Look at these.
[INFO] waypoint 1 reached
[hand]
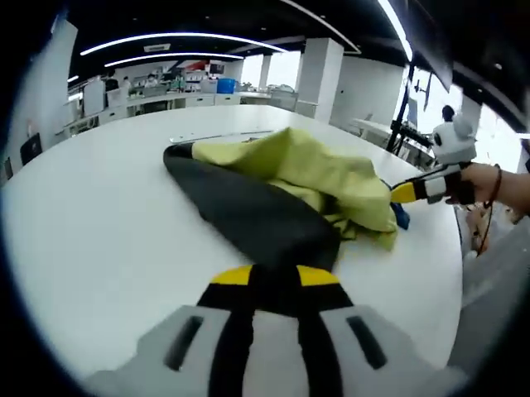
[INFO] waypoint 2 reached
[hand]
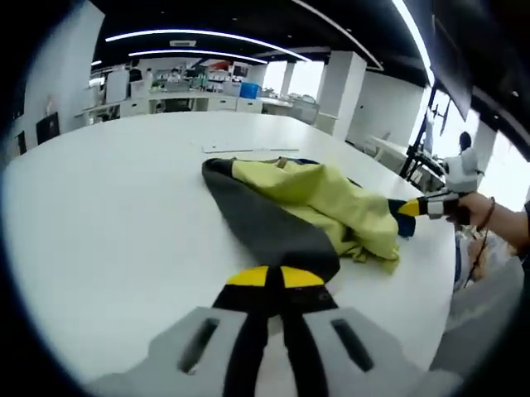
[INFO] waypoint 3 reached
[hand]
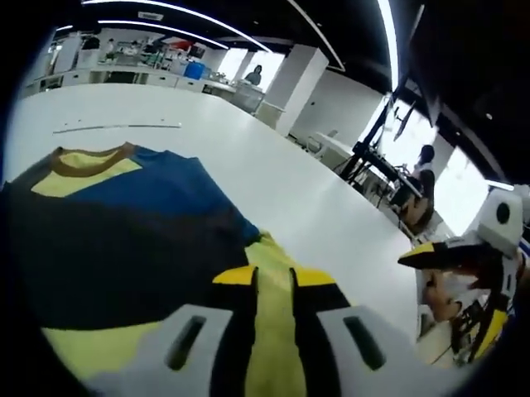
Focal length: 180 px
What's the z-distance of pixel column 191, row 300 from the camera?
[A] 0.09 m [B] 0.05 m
[A]
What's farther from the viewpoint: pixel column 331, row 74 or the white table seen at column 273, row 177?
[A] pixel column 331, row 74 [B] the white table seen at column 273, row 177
[A]
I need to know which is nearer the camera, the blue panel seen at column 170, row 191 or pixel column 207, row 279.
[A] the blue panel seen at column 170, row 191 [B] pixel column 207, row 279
[B]
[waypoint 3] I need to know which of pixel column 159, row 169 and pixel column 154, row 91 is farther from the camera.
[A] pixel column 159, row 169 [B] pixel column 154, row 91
[B]
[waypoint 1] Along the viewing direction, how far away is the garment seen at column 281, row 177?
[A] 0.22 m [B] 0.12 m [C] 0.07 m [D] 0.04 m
[A]
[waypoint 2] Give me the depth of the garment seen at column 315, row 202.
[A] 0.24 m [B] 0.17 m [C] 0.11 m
[A]
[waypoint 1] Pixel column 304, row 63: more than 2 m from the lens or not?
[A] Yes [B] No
[A]
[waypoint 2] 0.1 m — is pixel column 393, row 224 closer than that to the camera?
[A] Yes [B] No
[B]
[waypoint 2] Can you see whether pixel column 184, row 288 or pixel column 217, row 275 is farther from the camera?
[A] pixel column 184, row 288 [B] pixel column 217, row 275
[B]
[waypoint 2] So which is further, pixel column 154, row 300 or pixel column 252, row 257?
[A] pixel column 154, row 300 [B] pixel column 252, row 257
[B]
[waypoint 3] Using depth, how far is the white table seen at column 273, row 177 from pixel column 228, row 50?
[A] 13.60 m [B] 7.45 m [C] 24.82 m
[B]
